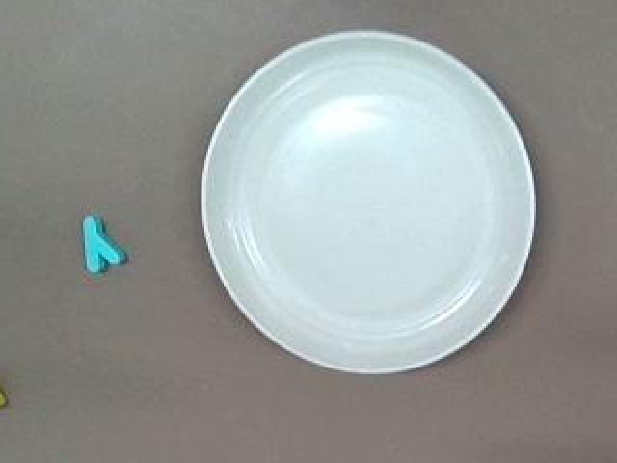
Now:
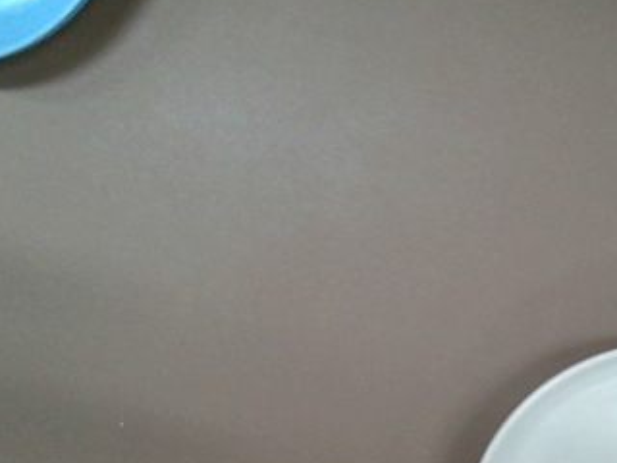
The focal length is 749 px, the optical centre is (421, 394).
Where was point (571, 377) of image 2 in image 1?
[263, 76]
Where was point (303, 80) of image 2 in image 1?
out of view
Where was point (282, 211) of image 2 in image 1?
out of view
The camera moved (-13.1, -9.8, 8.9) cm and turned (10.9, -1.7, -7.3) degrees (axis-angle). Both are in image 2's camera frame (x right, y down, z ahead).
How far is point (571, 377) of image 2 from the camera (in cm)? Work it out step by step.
In image 1: (263, 76)
Lens distortion: small
With the camera's turn undone = (263, 76) rotated by (-10.9, 1.7, 7.3) degrees = (325, 220)
Shift in x = 325 - 571 = -246 px
Pixels from centre = 325 - 421 = -96 px
Depth = (focal length × move right - pixels from centre × move ahead) / shift = (749 × (-13.1) - (-96) × 8.9) / (-246) = (-9811.9 - (-854.4)) / (-246) = -8957.5 / (-246) = 36.4 cm
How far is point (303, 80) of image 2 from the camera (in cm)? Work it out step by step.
In image 1: out of view, so can't triangulate
Depth ≈ 38.2 cm
